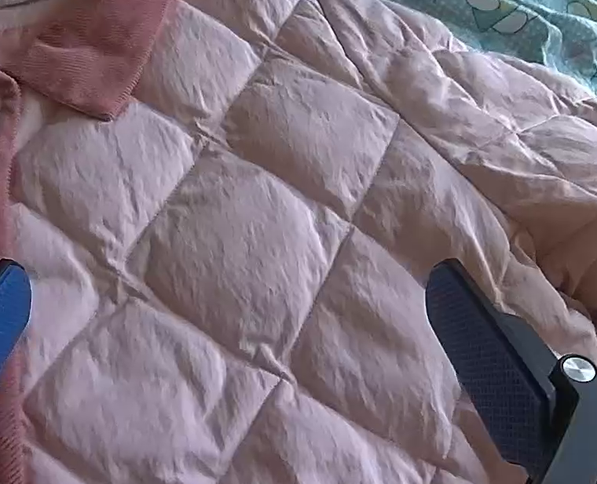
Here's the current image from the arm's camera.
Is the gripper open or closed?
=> Open
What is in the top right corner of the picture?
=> It is a piece of teal fabric with a printed pattern.
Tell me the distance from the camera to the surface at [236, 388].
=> 17 centimeters
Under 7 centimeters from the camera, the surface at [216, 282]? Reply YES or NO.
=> NO
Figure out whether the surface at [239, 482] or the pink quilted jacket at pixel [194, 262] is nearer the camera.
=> The surface at [239, 482]
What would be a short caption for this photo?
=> Gripper over a pink quilted jacket
